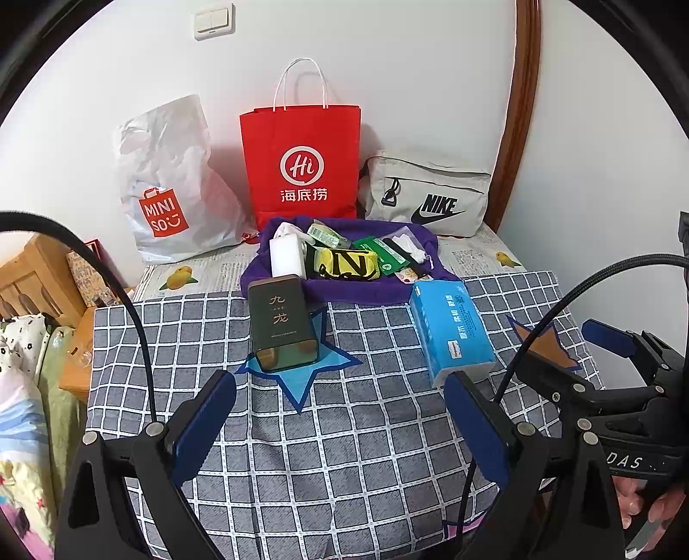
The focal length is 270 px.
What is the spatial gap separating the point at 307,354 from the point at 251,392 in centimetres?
8.9

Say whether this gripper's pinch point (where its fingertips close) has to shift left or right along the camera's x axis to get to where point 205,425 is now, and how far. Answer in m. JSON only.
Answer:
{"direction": "left", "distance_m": 0.048}

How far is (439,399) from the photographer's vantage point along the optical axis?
317mm

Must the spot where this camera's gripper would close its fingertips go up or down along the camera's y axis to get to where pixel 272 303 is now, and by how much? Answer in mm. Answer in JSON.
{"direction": "up", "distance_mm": 29}

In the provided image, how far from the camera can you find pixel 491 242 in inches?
23.88

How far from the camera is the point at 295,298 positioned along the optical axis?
1.164 feet

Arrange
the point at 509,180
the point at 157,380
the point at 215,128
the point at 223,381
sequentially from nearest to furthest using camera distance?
the point at 223,381 → the point at 157,380 → the point at 215,128 → the point at 509,180

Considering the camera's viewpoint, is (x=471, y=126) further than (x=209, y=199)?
Yes

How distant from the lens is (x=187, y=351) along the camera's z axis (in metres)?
0.348

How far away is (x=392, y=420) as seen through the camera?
0.298m

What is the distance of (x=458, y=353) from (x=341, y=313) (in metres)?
0.189

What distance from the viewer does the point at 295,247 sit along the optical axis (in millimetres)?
433

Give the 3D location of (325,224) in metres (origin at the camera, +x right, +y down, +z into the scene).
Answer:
(-0.030, -0.160, 0.554)

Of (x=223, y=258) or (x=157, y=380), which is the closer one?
(x=157, y=380)

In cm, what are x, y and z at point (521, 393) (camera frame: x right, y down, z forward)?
(27.0, 14.1, 30.6)

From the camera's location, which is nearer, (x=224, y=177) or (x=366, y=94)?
(x=366, y=94)

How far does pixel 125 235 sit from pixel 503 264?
1015mm

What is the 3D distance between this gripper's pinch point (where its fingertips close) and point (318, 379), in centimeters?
22.1

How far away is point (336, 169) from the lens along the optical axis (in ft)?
1.561

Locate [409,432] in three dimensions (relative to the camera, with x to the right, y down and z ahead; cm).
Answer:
(8.7, 16.5, 29.0)

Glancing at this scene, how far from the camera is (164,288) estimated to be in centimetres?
43.7

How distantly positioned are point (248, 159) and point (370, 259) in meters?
0.307

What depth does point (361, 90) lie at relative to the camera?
1.537 ft

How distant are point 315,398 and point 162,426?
0.874 feet

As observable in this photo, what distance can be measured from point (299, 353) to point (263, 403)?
80mm

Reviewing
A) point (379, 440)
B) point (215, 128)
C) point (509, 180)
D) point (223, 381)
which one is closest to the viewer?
point (223, 381)

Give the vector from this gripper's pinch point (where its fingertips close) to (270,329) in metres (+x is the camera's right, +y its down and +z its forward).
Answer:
(-0.085, 0.003, 0.188)
